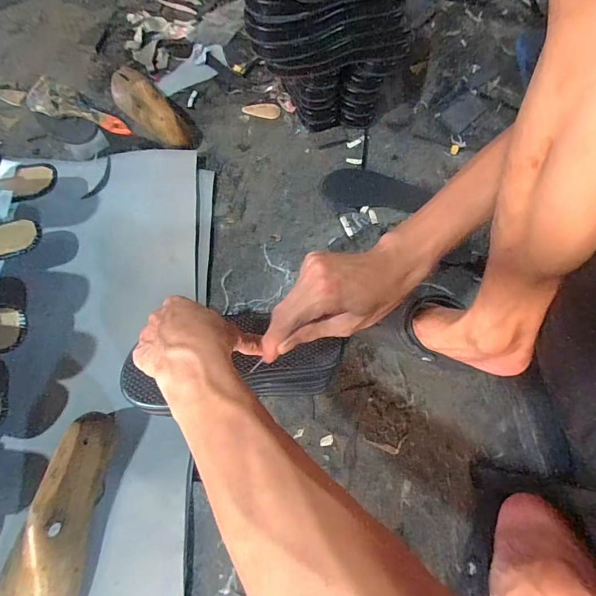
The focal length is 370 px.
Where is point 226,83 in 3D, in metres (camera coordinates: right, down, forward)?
(-0.148, -0.444, 0.757)

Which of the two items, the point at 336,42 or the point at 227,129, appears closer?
the point at 336,42

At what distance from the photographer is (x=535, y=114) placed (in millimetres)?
222

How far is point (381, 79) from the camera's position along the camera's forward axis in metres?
0.669

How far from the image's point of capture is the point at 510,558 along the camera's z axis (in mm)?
391

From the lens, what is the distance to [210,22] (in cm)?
83.0

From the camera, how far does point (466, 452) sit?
19.57 inches

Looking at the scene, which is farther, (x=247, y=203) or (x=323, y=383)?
(x=247, y=203)

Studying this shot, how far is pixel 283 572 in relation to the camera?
16.2cm

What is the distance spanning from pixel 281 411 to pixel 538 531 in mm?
310

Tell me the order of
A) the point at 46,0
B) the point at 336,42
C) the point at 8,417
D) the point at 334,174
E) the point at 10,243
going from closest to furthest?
the point at 8,417 < the point at 10,243 < the point at 336,42 < the point at 334,174 < the point at 46,0

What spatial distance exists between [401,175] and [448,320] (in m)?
0.341

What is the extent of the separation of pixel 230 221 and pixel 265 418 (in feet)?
1.494

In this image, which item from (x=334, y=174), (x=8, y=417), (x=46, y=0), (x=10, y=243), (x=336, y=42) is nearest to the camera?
(x=8, y=417)

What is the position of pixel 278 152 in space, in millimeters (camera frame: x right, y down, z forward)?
(-36, -273, 685)

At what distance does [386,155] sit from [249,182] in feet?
0.874

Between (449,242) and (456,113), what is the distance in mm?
489

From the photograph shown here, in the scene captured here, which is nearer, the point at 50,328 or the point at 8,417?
the point at 8,417

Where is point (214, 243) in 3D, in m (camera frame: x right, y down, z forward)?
(-0.137, -0.089, 0.602)

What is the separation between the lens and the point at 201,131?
0.695 m

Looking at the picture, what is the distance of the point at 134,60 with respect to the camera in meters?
0.771

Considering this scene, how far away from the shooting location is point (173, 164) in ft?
2.056

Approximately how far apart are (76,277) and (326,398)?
424 mm
